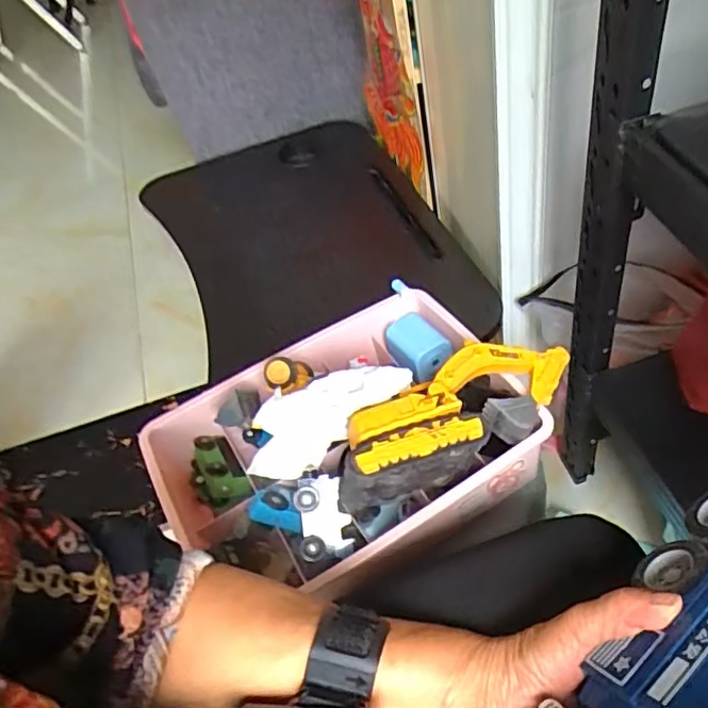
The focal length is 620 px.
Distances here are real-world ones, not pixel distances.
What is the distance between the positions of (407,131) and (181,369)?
27.67 inches

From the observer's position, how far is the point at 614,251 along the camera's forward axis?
58.3 centimetres

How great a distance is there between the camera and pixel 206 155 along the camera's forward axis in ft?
3.763

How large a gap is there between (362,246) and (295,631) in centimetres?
69.1

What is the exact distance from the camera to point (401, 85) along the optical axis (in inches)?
34.61

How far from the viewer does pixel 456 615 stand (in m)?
0.340

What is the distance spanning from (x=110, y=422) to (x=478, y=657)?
0.926 metres

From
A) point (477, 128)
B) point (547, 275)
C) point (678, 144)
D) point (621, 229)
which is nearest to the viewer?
point (678, 144)

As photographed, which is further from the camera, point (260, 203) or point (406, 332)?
point (260, 203)

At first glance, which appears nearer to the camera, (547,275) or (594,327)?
(594,327)

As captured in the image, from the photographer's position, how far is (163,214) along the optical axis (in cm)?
107.5

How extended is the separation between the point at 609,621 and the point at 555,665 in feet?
0.123

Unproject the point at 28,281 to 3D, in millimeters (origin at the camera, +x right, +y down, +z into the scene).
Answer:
(-666, -139, 1449)

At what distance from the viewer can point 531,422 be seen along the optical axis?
1.617 feet

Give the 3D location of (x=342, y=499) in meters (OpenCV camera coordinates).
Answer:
(-0.007, 0.119, 0.495)

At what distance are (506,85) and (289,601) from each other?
572 millimetres

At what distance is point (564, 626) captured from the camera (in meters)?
0.287

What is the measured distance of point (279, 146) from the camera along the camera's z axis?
113.7 centimetres

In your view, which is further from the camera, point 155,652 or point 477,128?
point 477,128

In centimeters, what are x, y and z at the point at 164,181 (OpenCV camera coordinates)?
(-30.3, -27.8, 113.1)

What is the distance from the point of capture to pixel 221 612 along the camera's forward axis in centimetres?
31.5

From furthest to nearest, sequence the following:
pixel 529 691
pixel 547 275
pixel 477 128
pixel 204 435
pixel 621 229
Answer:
pixel 477 128 → pixel 547 275 → pixel 204 435 → pixel 621 229 → pixel 529 691

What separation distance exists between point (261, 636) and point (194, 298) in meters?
1.022
